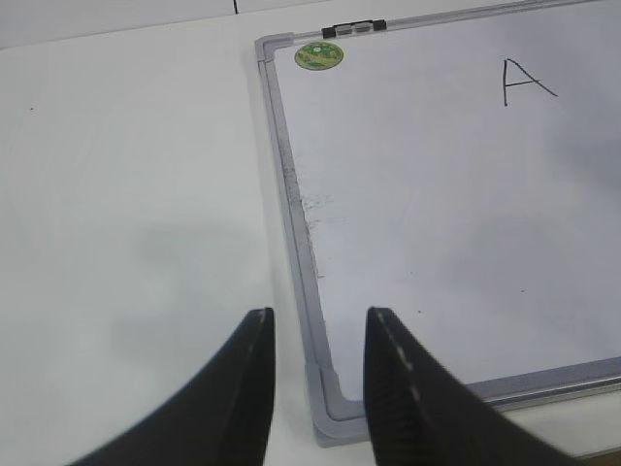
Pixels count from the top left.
> In this image, which is closer: point <66, 327> or point <305, 441>?
[A] point <66, 327>
[B] point <305, 441>
B
> Find the depth of point <332, 132>.
[A] 187 mm
[B] 120 mm
[C] 290 mm
[D] 451 mm
D
> Quick one: point <225, 119> nearer the lens than point <458, 172>?
[A] Yes
[B] No
B
> If I drew a straight line from point <332, 132> to point <458, 172>, how long would it be?
[A] 84 mm
[B] 121 mm
B
